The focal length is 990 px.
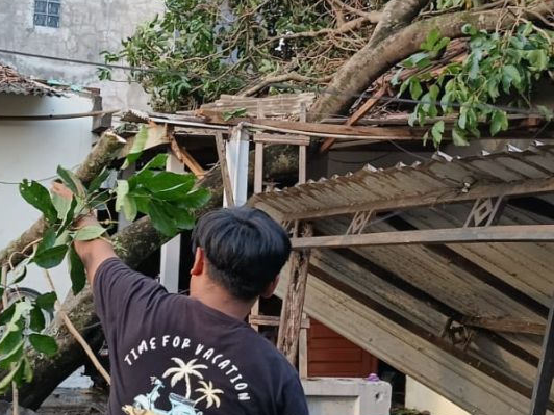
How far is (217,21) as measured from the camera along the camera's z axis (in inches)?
447

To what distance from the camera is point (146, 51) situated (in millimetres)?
11782

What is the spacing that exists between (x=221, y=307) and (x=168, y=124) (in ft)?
20.5

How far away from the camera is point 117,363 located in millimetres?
2353

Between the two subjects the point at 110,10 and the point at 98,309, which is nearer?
the point at 98,309

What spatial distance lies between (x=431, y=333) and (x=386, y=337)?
49 cm

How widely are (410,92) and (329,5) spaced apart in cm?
264

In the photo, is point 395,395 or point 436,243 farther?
point 395,395

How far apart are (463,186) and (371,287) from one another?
2.16 meters

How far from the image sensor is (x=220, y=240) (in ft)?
7.22

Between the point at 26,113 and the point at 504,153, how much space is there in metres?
9.08

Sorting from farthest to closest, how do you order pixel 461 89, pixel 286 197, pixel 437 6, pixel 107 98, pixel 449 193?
pixel 107 98, pixel 437 6, pixel 461 89, pixel 286 197, pixel 449 193

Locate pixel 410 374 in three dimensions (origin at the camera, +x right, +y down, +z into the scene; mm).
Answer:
(861, 1082, 6514)

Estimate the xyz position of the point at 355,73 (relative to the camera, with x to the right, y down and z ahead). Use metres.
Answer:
(0.68, -1.16, 8.58)

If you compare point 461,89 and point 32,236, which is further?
point 32,236

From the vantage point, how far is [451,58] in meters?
7.99

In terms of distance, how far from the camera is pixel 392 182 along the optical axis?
4.76 m

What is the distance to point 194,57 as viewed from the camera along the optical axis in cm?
1130

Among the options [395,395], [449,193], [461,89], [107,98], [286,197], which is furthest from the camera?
[107,98]

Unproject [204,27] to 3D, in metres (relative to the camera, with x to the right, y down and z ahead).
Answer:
(-0.84, -2.08, 11.31)

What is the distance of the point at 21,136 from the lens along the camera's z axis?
11.9 meters

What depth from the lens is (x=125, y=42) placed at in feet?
38.9

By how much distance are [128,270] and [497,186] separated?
2061 mm
